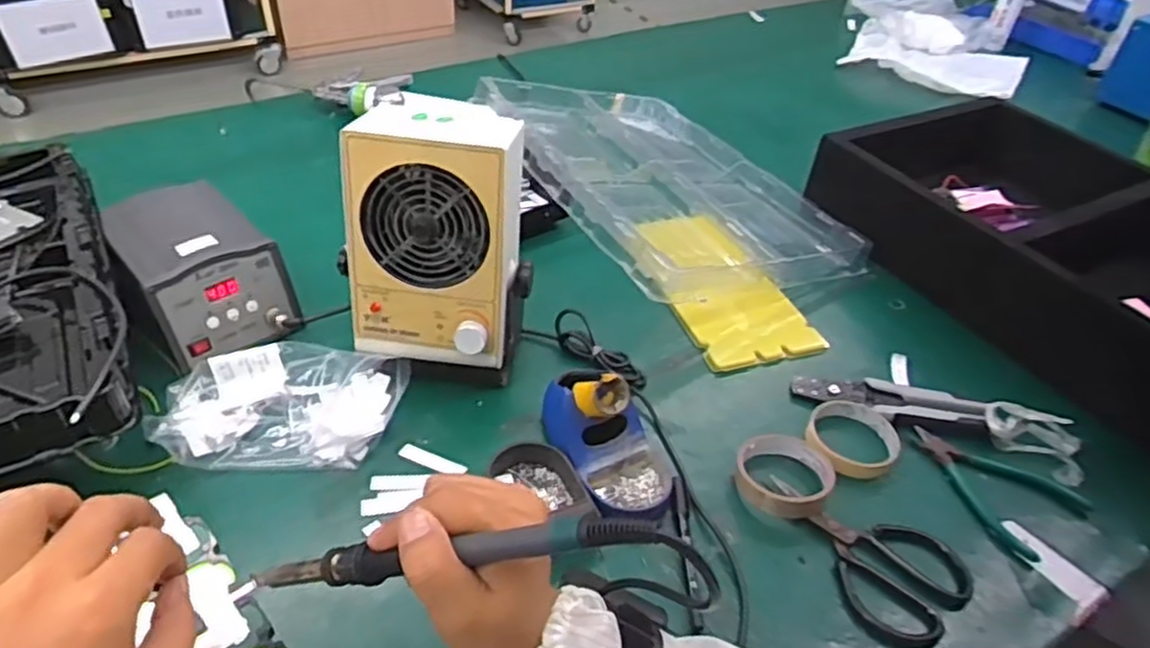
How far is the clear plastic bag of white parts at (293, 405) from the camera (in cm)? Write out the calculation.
Edge pixels: (143, 418), (393, 415)
True size parallel to the image plane ≈ 22.8 cm
Apparent size = √((393 − 143)² + (418 − 415)²) = 250 px
Focal length ≈ 730 px
Depth = focal length × true size ÷ apparent size = 730 × 22.8 ÷ 250 = 66.6 cm
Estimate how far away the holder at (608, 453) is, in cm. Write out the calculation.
Edge pixels: (570, 371), (646, 519)
True size parallel to the image plane ≈ 14.8 cm
Apparent size = √((646 − 570)² + (519 − 371)²) = 166 px
Depth = focal length × true size ÷ apparent size = 730 × 14.8 ÷ 166 = 65.1 cm
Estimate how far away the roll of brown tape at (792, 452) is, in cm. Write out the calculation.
Edge pixels: (733, 476), (836, 476)
True size parallel to the image plane ≈ 9.3 cm
Apparent size = 836 − 733 = 103 px
Depth = focal length × true size ÷ apparent size = 730 × 9.3 ÷ 103 = 65.9 cm
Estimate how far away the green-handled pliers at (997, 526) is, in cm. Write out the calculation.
Edge pixels: (912, 430), (1092, 510)
True size parallel to the image plane ≈ 18.9 cm
Apparent size = √((1092 − 912)² + (510 − 430)²) = 197 px
Depth = focal length × true size ÷ apparent size = 730 × 18.9 ÷ 197 = 70.0 cm
